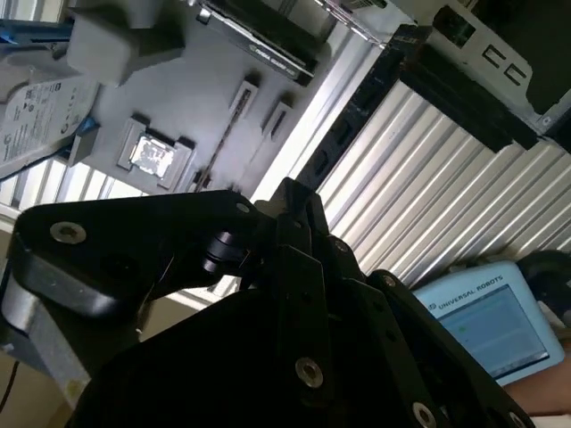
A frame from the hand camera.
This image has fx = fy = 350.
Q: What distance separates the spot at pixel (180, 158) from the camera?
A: Depth: 34.5 cm.
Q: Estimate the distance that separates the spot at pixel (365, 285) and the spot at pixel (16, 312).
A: The distance is about 8.1 cm.
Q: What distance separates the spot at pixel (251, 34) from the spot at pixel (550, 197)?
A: Somewhere around 37.1 cm.
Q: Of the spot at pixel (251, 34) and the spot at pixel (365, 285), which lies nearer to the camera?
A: The nearer one is the spot at pixel (365, 285).
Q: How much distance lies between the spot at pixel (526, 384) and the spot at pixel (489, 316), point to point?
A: Estimated: 19.0 cm.
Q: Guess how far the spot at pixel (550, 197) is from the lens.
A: Close to 39.1 cm.
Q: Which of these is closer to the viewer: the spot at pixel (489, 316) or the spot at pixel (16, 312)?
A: The nearer one is the spot at pixel (16, 312).
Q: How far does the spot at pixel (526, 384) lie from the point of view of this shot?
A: 52.1 cm or so.
